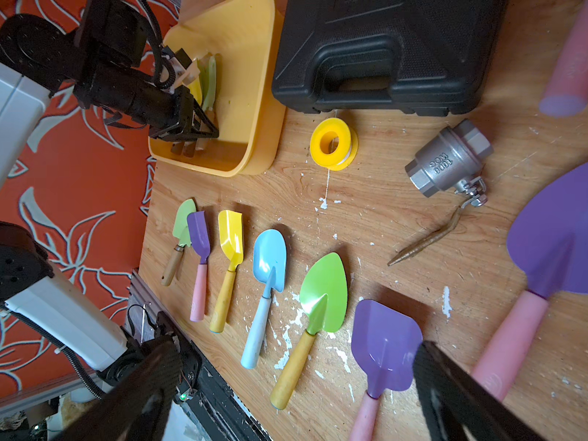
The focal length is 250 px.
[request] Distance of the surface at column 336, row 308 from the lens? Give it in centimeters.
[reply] 31.8
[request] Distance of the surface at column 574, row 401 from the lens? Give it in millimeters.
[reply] 193
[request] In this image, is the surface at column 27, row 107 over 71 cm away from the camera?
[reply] No.
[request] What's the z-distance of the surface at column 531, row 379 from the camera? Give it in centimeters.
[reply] 20.8
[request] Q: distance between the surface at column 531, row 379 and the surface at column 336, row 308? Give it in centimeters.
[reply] 18.4
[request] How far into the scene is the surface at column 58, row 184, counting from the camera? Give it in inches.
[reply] 23.4
